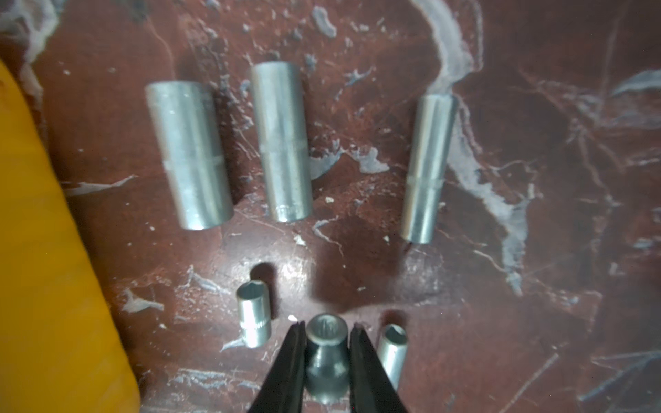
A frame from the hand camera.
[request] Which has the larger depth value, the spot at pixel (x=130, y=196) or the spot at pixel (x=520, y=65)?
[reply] the spot at pixel (x=130, y=196)
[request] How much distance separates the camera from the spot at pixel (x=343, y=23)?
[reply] about 77mm
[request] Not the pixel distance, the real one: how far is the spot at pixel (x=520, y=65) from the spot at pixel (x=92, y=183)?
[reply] about 177mm
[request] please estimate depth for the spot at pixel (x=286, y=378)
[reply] about 66mm
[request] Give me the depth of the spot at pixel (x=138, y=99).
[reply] about 93mm
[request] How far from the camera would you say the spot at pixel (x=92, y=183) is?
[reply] about 107mm
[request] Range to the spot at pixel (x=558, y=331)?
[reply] about 100mm
